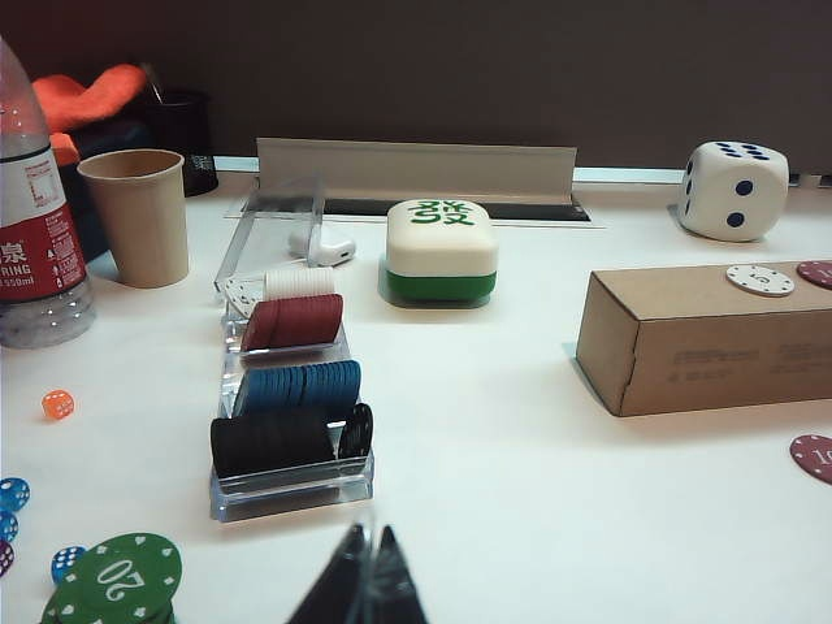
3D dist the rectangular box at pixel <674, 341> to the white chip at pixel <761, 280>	81 millimetres
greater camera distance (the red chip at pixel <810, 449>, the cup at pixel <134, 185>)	the cup
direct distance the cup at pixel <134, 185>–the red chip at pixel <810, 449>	463 millimetres
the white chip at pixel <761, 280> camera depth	362 millimetres
